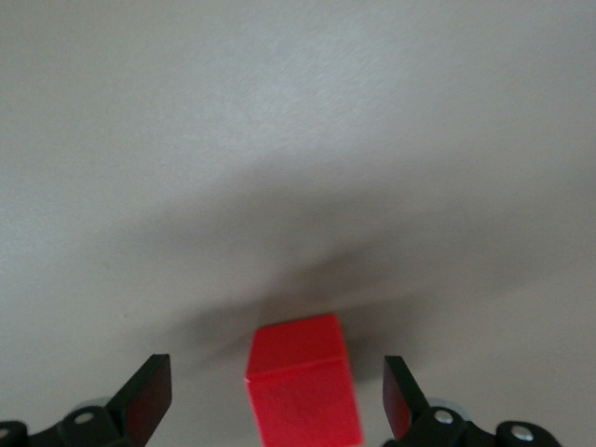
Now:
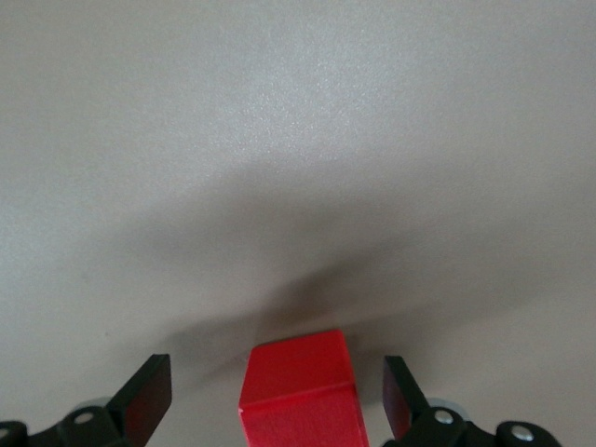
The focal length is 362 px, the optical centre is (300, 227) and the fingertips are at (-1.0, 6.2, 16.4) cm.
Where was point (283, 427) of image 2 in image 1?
[284, 395]
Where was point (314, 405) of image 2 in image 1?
[311, 376]
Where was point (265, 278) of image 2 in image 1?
[269, 267]
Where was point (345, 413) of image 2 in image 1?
[338, 384]
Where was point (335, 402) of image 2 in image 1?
[330, 374]
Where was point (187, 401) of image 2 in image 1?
[197, 378]
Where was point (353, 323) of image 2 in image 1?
[350, 308]
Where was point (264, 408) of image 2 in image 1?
[267, 378]
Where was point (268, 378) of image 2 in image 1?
[271, 354]
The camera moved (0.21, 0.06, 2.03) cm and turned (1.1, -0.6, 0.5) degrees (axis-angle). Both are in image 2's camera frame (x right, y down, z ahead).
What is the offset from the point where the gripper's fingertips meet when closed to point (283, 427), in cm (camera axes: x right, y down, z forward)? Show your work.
Same point in image 1: (284, 395)
Lens distortion: small
Corrected for the turn = (284, 395) rotated by (-1.1, 0.6, -0.5) degrees = (289, 404)
Disparity in y = 404 - 427 = -23 px
Pixels from centre = 404 - 227 = 177 px
Depth = (focal length * move down - pixels from centre * move ahead) / disparity = (362 * 0.06 - 177 * 2.03) / (-23) = (21.72 - 359.31) / (-23) = -337.59 / (-23) = 14.7 cm
Right of the camera = (x - centre x) * depth / focal length = (283 - 300) * 14.7 / 362 = -0.7 cm
Down from the camera = (y - centre y) * depth / focal length = (427 - 227) * 14.7 / 362 = 8.1 cm
From the fingertips = (right, down, depth) - fingertips = (-0.7, 8.1, 14.7) - (-1.0, 6.2, 16.4) = (0.3, 1.9, -1.7) cm
Would closing now pinch that exact spot? no
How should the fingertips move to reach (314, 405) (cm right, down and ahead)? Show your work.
Same point in image 1: (311, 376)
Lens distortion: small
Corrected for the turn = (311, 376) rotated by (-1.1, 0.6, -0.5) degrees = (316, 384)
Disparity in y = 384 - 405 = -21 px
Pixels from centre = 384 - 227 = 157 px
Depth = (focal length * move down - pixels from centre * move ahead) / disparity = (362 * 0.06 - 157 * 2.03) / (-21) = (21.72 - 318.71) / (-21) = -296.99 / (-21) = 14.1 cm
Right of the camera = (x - centre x) * depth / focal length = (314 - 300) * 14.1 / 362 = 0.5 cm
Down from the camera = (y - centre y) * depth / focal length = (405 - 227) * 14.1 / 362 = 6.9 cm
From the fingertips = (right, down, depth) - fingertips = (0.5, 6.9, 14.1) - (-1.0, 6.2, 16.4) = (1.5, 0.7, -2.3) cm
Would closing now pinch that exact spot? yes
